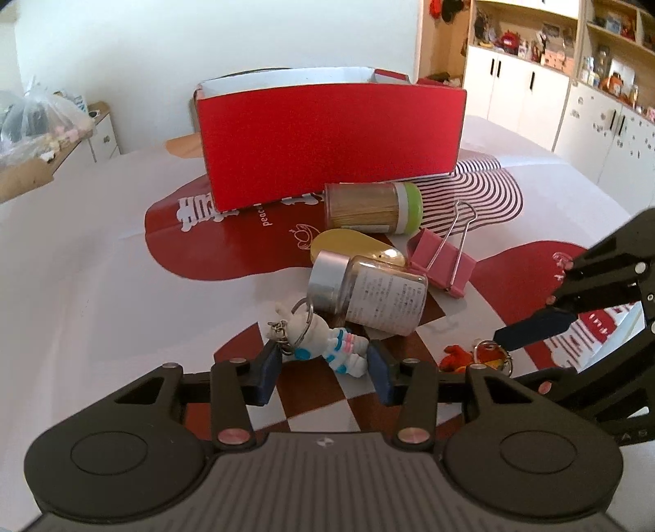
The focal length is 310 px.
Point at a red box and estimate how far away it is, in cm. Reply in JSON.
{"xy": [281, 134], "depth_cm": 23.7}
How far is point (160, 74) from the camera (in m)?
0.79
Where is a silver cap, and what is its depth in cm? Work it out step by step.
Position in the image: (328, 270)
Opposite edges: (310, 277), (341, 285)
Apparent span = sqrt((341 - 310)^2 + (285 - 277)^2) = 32 px
Real span ≈ 1.8 cm
Distance from the camera = focal length * real span / apparent span = 310 * 1.8 / 32 = 17.4 cm
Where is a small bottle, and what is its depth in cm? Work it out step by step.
Position in the image: (376, 294)
Opposite edges: (310, 276), (423, 307)
Apparent span = sqrt((423 - 310)^2 + (307 - 276)^2) = 117 px
Real span ≈ 6.7 cm
Distance from the camera = focal length * real span / apparent span = 310 * 6.7 / 117 = 17.8 cm
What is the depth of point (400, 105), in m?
0.25
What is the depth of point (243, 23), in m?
0.78
